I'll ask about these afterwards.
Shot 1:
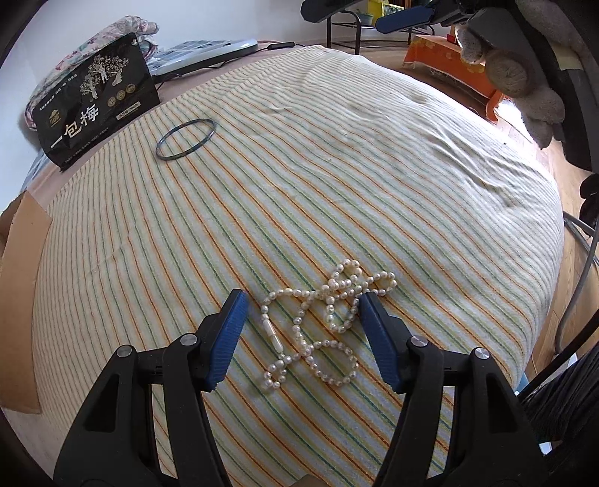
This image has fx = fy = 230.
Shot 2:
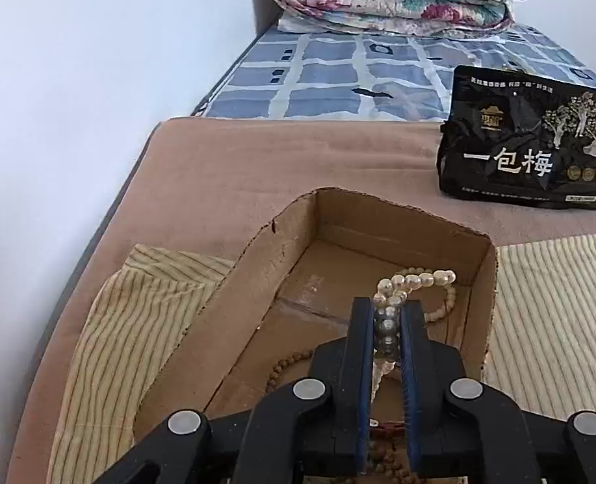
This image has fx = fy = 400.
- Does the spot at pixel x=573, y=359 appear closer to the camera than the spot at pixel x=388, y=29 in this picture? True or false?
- True
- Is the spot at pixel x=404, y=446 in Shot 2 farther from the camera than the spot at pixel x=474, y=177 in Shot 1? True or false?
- True
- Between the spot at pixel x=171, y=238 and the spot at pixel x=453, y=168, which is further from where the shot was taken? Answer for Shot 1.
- The spot at pixel x=453, y=168
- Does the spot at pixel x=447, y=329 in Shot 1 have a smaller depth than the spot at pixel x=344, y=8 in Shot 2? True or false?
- True
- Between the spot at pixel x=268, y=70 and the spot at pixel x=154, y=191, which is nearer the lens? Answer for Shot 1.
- The spot at pixel x=154, y=191
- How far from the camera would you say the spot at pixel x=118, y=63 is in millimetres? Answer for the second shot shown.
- 431 millimetres
